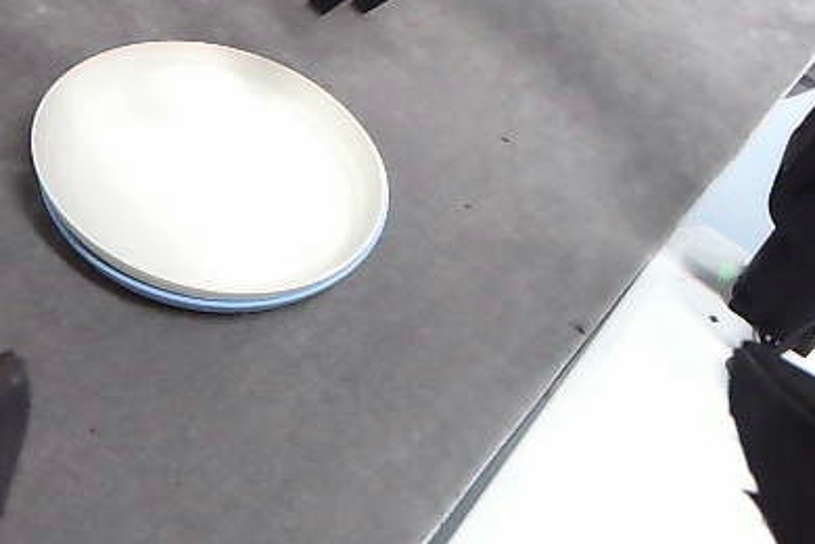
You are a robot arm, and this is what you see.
I need the distance between the fingertips and the white plate at (212,174).
(A) 44.7cm (B) 91.2cm
Answer: (A)
